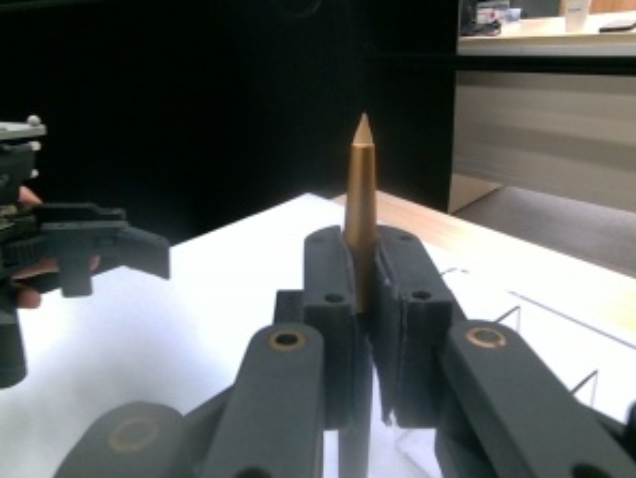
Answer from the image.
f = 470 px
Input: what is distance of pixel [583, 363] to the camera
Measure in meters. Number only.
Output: 0.321
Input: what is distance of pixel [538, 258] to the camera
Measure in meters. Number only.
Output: 0.479
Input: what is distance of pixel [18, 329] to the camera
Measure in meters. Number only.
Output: 0.191
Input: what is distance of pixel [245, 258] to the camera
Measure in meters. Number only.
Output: 0.523
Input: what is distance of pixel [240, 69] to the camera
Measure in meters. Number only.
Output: 1.395
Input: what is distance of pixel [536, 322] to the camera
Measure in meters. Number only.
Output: 0.364
